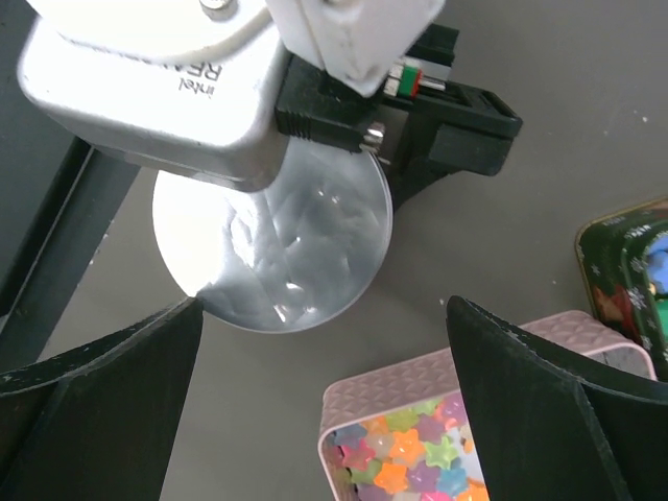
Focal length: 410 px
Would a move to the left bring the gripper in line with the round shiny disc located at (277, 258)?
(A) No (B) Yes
(B)
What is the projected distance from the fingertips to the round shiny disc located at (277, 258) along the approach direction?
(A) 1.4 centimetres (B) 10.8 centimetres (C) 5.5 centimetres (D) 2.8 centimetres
(A)
